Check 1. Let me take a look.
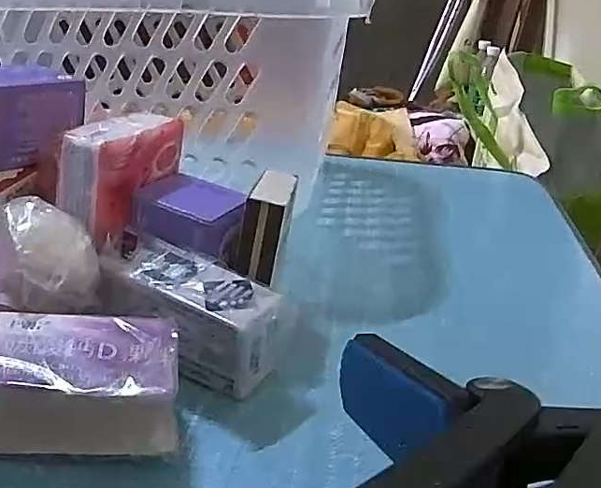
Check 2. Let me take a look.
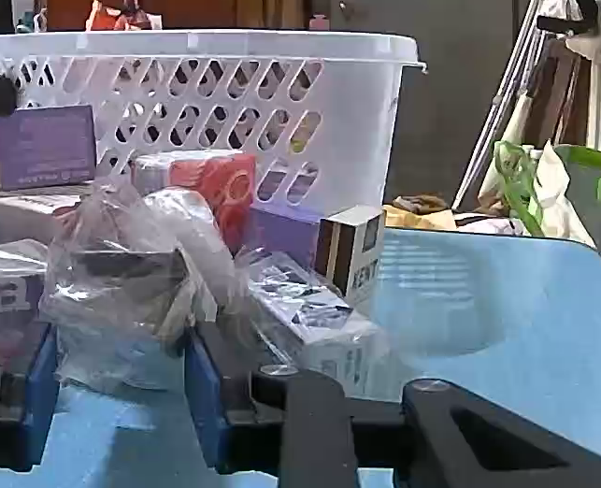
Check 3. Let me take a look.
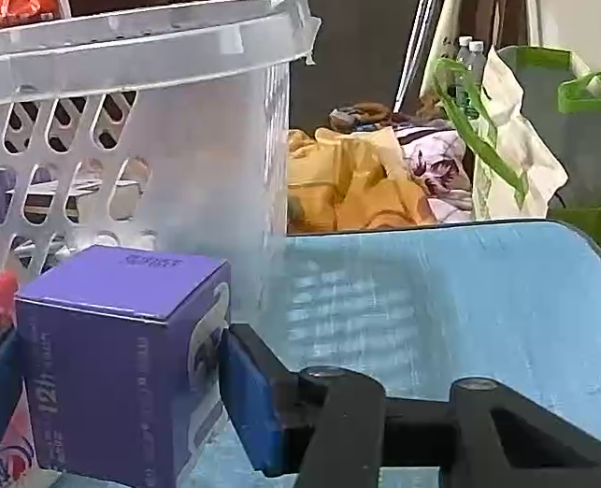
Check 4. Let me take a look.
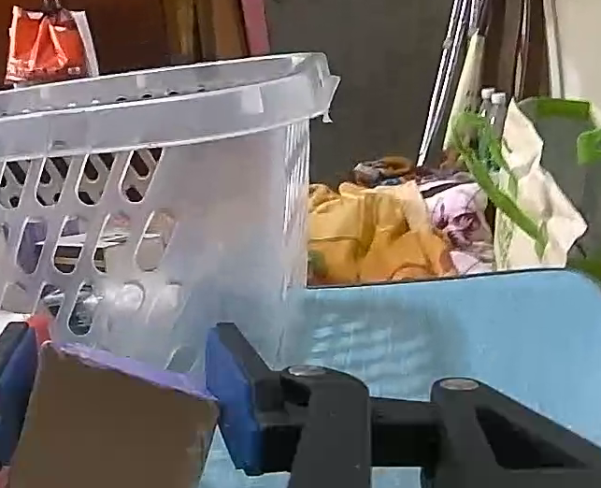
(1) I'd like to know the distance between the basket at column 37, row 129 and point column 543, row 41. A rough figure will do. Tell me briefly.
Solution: 1.49 m
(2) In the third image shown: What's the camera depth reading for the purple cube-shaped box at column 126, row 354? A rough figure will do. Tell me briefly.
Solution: Roughly 0.12 m from the viewpoint.
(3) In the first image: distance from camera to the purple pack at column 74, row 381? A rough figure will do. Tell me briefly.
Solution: Approximately 0.19 m.
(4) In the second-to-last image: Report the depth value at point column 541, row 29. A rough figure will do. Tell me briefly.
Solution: Roughly 1.42 m from the viewpoint.
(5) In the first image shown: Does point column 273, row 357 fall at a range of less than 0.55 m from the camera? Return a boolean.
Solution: True
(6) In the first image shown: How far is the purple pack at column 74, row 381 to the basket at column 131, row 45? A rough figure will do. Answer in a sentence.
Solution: It's about 0.21 m.
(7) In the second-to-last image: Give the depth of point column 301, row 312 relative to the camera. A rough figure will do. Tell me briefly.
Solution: Roughly 0.30 m from the viewpoint.
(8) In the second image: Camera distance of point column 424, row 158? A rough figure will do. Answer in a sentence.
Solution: It's 2.80 m away.
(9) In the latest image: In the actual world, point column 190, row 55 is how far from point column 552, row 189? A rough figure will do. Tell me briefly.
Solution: Looks like 2.06 m.
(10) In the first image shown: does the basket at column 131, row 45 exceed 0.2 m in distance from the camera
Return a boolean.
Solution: True
